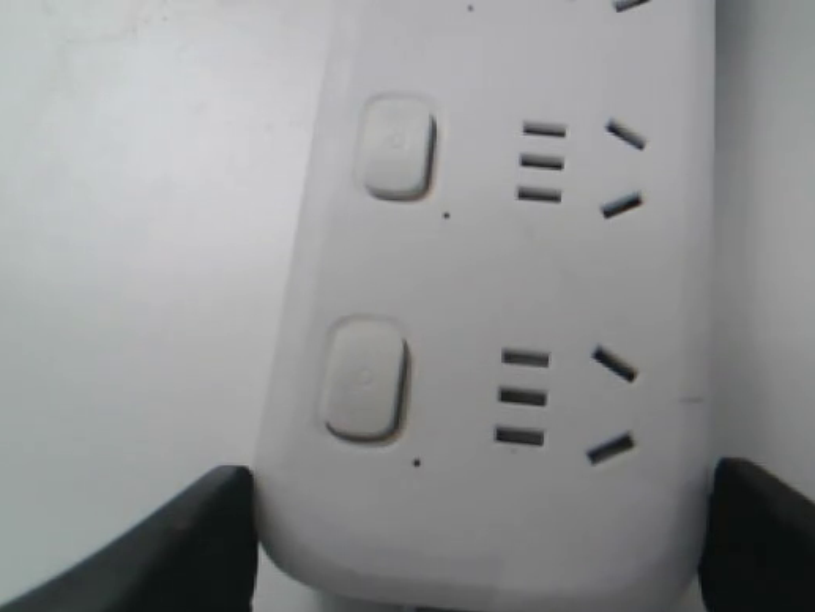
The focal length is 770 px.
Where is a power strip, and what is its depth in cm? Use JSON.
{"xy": [484, 440], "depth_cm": 10.4}
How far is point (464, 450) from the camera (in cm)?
10.3
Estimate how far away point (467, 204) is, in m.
0.114
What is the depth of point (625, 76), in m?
0.121
